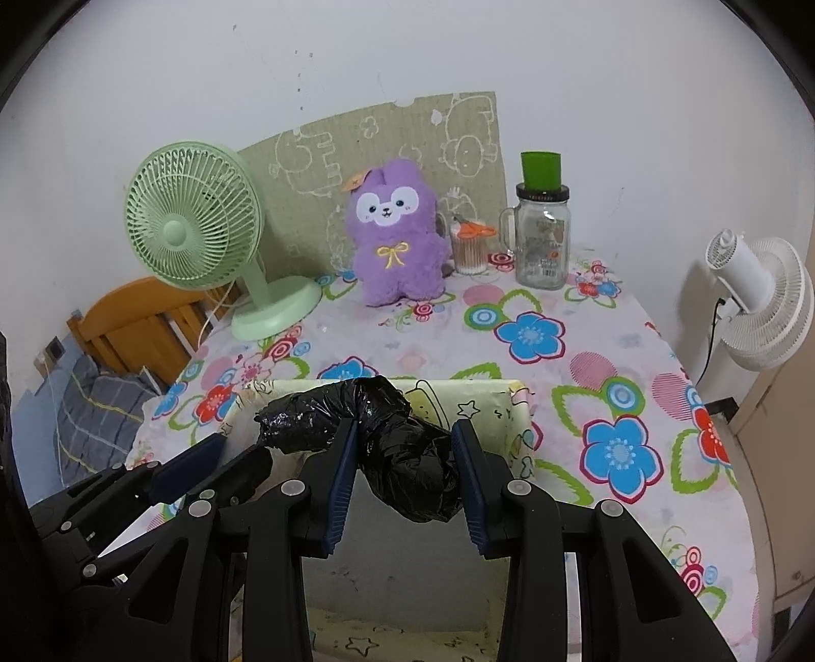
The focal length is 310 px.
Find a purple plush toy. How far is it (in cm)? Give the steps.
Location: (400, 256)
Endpoints: (352, 240), (435, 226)
Size in pixels = √((435 - 352)² + (240 - 226)²) = 84 px
True size ≈ 11.8 cm
Distance = focal length · true size / size in pixels = 310 · 11.8 / 84 = 43.5 cm
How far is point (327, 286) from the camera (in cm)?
53.0
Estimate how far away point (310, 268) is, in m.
0.569
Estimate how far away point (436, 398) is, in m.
0.182
